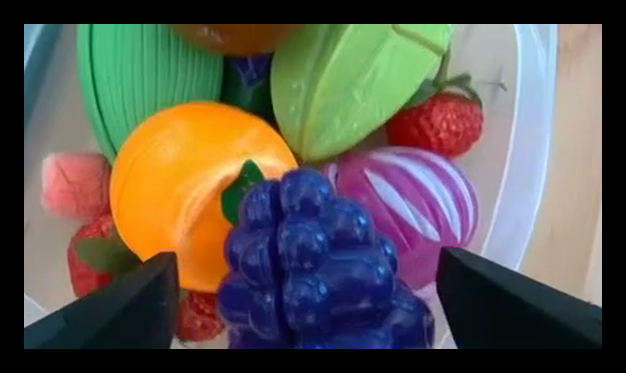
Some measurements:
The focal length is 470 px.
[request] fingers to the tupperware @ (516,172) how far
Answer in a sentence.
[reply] That's about 7 centimeters.
